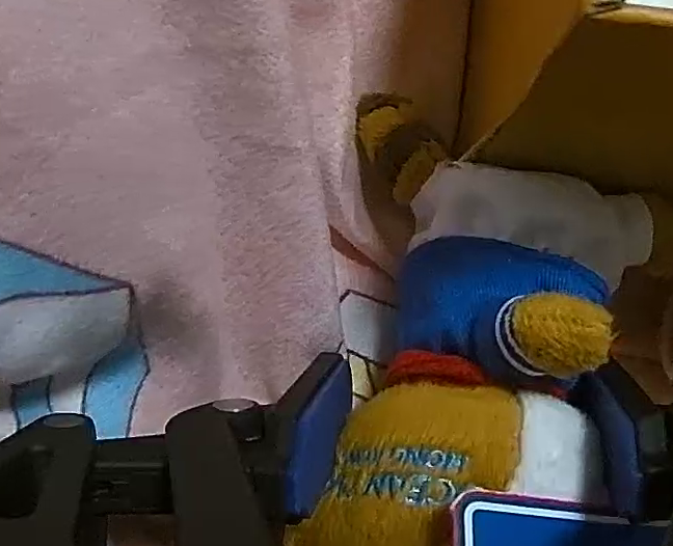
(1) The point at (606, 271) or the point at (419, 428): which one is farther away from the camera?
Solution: point at (606, 271)
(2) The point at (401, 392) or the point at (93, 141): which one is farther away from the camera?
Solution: point at (401, 392)
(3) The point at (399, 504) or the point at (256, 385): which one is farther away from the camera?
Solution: point at (256, 385)
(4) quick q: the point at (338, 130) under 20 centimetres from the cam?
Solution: Yes.
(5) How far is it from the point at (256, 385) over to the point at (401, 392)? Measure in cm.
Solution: 4
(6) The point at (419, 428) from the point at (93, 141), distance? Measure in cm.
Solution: 7
